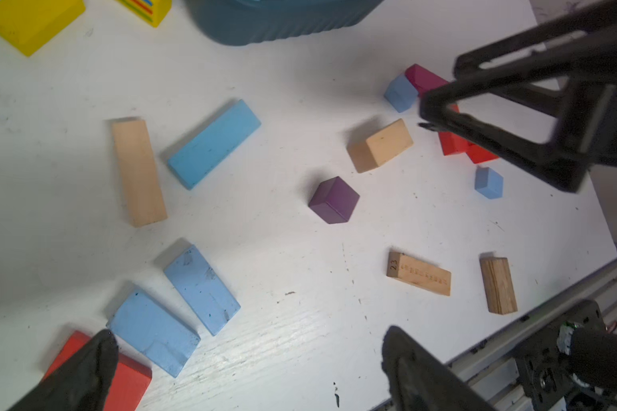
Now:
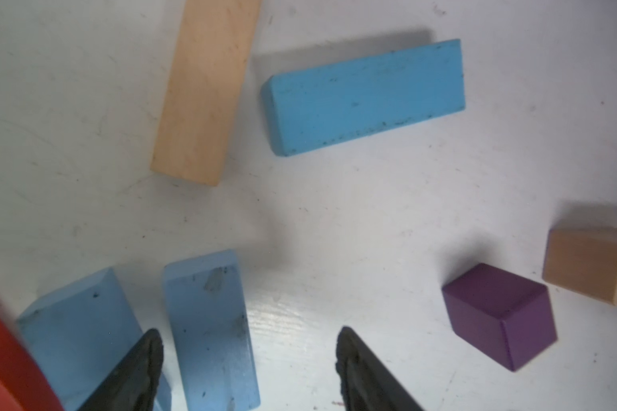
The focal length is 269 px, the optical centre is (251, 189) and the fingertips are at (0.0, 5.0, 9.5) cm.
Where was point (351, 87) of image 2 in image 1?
[205, 144]
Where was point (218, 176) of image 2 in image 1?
[166, 213]
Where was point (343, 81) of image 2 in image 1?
[200, 144]
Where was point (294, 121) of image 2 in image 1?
[187, 171]
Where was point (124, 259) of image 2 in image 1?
[141, 278]
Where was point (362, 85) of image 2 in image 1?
[209, 140]
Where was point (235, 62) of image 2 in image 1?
[149, 163]
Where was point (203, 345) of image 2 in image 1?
[197, 291]
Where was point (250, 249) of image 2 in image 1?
[199, 240]
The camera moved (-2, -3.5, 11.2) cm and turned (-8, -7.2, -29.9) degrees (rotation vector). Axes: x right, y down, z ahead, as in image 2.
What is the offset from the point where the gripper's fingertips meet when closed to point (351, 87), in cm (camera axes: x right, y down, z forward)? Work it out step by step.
Match in image 1: (205, 144)
Lens distortion: small
Without the rotation = (205, 144) rotated by (8, 7.2, 29.9) degrees = (276, 97)
Disparity in x = 276 − 351 = -75 px
Pixels from centre = 276 − 251 = 25 px
Depth = (focal length × move right − pixels from centre × move ahead) / disparity = (269 × (-2) − 25 × 11.2) / (-75) = (-538 − 280) / (-75) = -818 / (-75) = 10.9 cm
Right of the camera ≈ 4.1 cm
Down from the camera ≈ -3.9 cm
From the fingertips = (right, down, depth) − fingertips = (4.1, -3.9, 10.9) − (0.0, 5.0, 9.5) = (4.1, -8.9, 1.4) cm
Between the fingers? no
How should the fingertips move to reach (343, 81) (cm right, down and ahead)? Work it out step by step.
Match in image 1: (200, 144)
Lens distortion: small
Without the rotation = (200, 144) rotated by (8, 7.2, 29.9) degrees = (271, 95)
Disparity in x = 271 − 343 = -72 px
Pixels from centre = 271 − 251 = 20 px
Depth = (focal length × move right − pixels from centre × move ahead) / disparity = (269 × (-2) − 20 × 11.2) / (-72) = (-538 − 224) / (-72) = -762 / (-72) = 10.6 cm
Right of the camera ≈ 3.6 cm
Down from the camera ≈ -4.0 cm
From the fingertips = (right, down, depth) − fingertips = (3.6, -4.0, 10.6) − (0.0, 5.0, 9.5) = (3.6, -9.0, 1.1) cm
Between the fingers? no
